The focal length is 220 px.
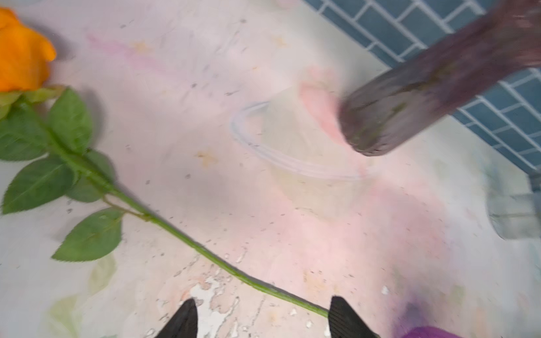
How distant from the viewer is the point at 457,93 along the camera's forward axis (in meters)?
0.250

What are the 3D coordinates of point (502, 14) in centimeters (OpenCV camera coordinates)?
(19.9, -12.4, 20.1)

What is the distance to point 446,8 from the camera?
15.44 inches

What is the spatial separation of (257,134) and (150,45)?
15.5 centimetres

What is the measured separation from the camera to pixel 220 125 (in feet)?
0.858

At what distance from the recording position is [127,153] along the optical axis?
0.210m

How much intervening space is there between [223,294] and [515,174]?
2.614 feet

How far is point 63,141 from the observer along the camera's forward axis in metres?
0.182

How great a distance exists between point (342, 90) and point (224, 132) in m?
0.226

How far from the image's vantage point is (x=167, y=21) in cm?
27.1

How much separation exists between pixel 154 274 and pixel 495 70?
36.7cm

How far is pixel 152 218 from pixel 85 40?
0.606ft

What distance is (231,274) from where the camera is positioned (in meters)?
0.216

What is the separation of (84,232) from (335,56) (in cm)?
41.6

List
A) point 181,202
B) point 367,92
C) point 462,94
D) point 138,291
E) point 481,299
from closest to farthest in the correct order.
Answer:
point 138,291, point 181,202, point 462,94, point 367,92, point 481,299

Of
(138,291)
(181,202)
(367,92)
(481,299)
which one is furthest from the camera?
(481,299)

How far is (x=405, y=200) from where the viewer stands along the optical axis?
0.371m

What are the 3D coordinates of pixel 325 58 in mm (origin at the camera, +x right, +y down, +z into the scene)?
(93, -174, 382)

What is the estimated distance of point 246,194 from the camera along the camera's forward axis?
25.2cm

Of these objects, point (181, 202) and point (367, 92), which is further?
point (367, 92)

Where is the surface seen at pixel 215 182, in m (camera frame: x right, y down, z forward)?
(-0.061, 0.015, 0.240)

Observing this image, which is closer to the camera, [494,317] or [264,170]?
[264,170]

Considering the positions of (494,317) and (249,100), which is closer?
(249,100)
